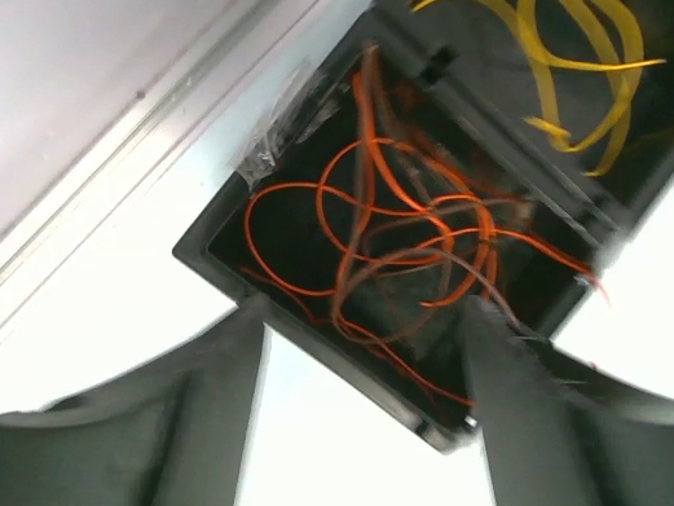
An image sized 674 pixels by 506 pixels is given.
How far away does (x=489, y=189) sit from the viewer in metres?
0.26

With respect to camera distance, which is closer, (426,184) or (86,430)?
(86,430)

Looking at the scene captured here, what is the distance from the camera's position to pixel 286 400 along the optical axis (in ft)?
0.94

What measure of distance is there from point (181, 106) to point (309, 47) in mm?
83

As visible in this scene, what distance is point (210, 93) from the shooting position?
300 millimetres

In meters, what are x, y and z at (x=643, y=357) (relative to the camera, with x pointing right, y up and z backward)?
(0.194, -0.066, -0.306)

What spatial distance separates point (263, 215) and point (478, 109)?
12.4 centimetres

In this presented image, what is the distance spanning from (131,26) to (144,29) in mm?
13

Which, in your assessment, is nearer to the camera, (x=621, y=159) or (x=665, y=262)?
(x=621, y=159)

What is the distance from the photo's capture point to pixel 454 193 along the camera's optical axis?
27.0 centimetres

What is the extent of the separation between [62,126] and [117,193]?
0.148 ft

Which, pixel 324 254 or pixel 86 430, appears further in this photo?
pixel 324 254

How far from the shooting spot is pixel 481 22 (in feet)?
0.89

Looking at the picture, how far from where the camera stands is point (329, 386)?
288mm

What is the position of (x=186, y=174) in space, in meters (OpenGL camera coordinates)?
(-0.078, 0.041, -0.268)

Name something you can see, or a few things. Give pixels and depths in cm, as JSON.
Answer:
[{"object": "divided black tray", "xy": [503, 122], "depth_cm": 20.1}]

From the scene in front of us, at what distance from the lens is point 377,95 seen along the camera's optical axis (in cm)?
21.6

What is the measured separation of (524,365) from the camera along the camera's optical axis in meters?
0.10
